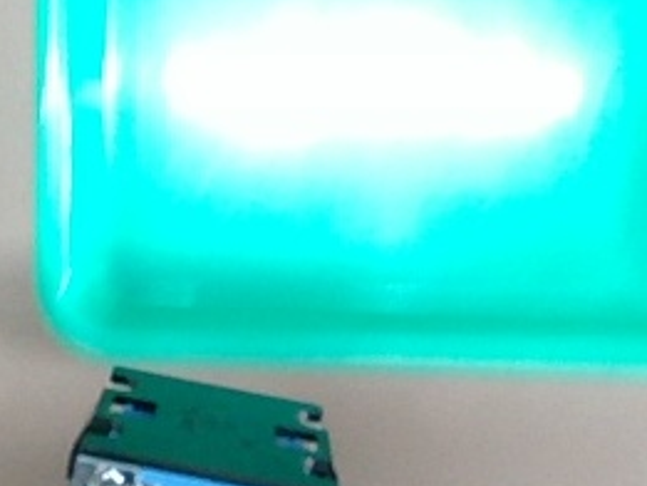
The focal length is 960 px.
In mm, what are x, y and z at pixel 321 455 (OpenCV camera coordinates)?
(-1, 31, 140)

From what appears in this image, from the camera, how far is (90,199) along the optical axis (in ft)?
1.130

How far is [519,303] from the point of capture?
14.09 inches

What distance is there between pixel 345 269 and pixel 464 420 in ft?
0.239

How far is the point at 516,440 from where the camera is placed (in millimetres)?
365

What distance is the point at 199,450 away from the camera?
0.134m

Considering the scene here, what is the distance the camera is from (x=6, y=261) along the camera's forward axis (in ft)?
1.157

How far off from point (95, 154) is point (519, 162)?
0.155m

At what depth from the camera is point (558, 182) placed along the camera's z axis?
1.173 feet

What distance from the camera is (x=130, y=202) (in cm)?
35.3

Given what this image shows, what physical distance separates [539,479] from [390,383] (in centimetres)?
6.8

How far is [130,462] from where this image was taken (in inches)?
5.08

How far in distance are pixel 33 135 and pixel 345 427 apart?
0.524ft

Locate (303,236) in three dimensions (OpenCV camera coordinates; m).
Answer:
(-0.008, -0.002, 0.356)

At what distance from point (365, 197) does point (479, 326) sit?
6.2 cm

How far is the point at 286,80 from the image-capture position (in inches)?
13.84

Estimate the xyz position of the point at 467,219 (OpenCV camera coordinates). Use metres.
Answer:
(0.052, -0.008, 0.357)

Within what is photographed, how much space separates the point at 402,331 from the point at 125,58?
0.141 meters
